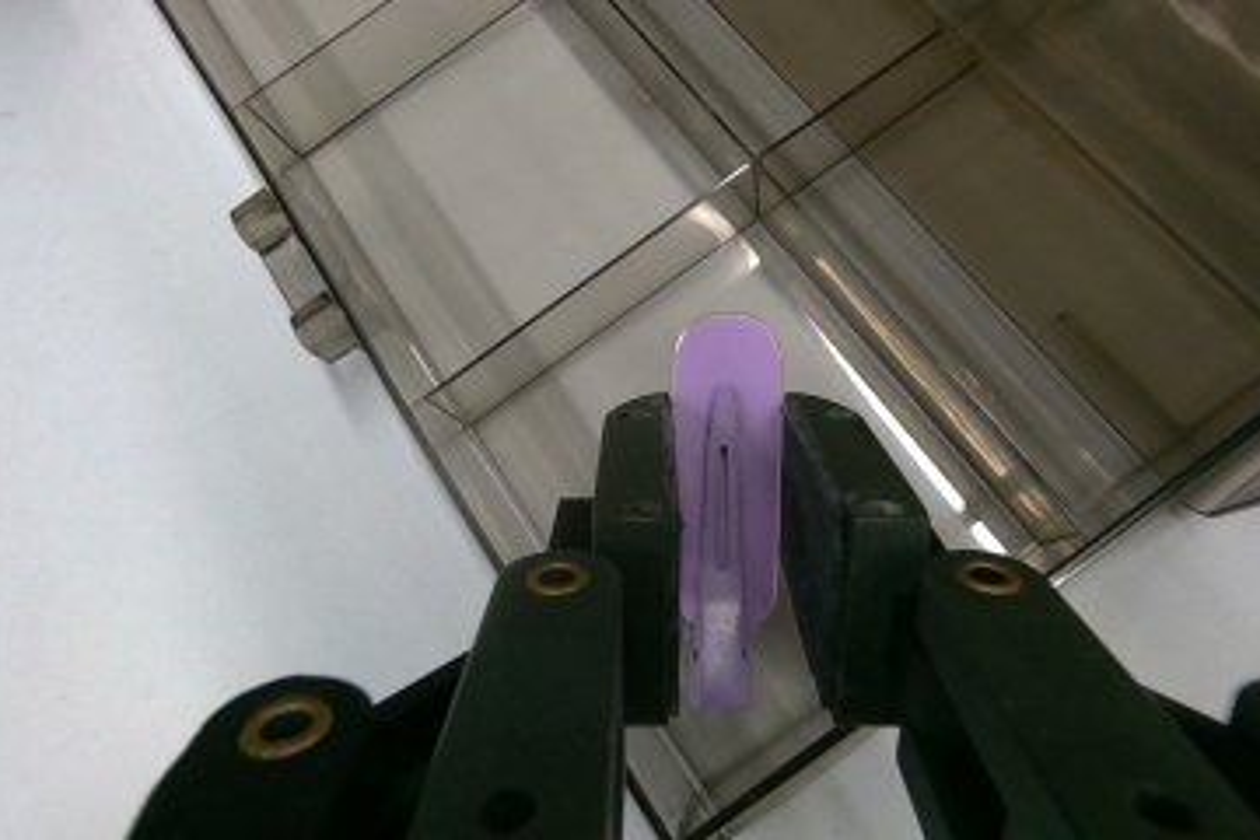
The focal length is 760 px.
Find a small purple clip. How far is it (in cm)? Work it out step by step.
Position in the image: (726, 358)
Opposite edges: (728, 316), (728, 708)
Size in the image = 708 − 316 = 392 px
True size ≈ 4.7 cm
Distance from the camera = focal length × true size / size in the image = 760 × 4.7 / 392 = 9.1 cm
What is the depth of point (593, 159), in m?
0.145
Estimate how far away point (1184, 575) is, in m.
0.114
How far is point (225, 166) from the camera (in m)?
0.158
